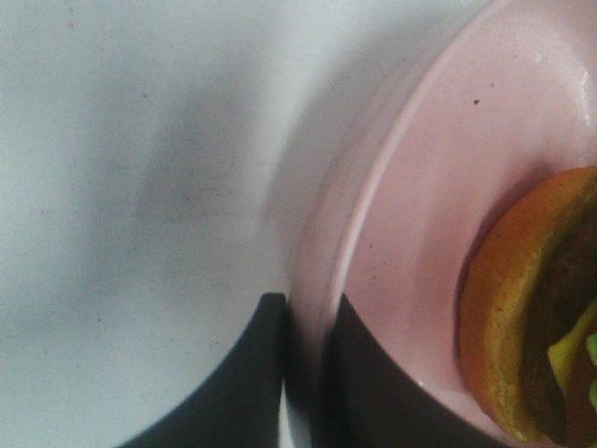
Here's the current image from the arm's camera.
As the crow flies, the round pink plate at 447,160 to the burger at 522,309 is 52 mm.
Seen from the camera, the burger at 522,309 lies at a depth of 148 mm.
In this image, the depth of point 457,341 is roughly 167 mm.
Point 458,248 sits 163 mm from the camera.
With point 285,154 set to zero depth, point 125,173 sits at -27 mm.
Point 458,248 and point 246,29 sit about 102 mm from each other.
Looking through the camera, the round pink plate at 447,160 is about 152 mm away.
